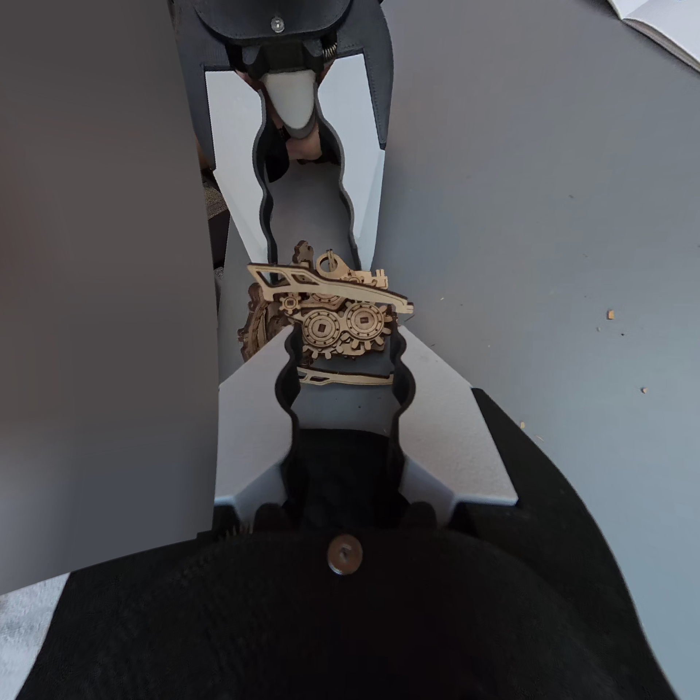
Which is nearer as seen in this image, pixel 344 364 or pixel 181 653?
pixel 181 653

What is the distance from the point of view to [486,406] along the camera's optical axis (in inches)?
3.37

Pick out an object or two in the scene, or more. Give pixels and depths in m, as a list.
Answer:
- wooden model (333, 314): 0.145 m
- grey desk (549, 227): 0.154 m
- long slotted strip (326, 291): 0.135 m

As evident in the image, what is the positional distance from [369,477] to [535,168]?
19.2 centimetres

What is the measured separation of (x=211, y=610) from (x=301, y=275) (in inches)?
4.69

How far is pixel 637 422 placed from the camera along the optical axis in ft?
0.396

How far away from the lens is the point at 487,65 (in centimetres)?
19.5

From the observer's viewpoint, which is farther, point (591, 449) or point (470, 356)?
point (470, 356)

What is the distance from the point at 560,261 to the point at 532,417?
3.13 inches

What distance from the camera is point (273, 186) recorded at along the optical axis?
0.910 feet

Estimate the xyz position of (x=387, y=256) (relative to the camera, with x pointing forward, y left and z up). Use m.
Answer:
(0.198, -0.025, 0.063)

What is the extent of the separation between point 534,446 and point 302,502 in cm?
13.1

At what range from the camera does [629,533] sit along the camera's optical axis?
114 millimetres

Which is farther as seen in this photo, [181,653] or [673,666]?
[673,666]

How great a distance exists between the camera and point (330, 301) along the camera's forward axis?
0.473ft

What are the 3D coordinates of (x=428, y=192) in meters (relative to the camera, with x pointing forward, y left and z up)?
(0.195, -0.052, 0.104)

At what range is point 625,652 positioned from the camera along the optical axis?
0.043 metres

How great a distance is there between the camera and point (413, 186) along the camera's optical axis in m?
0.201
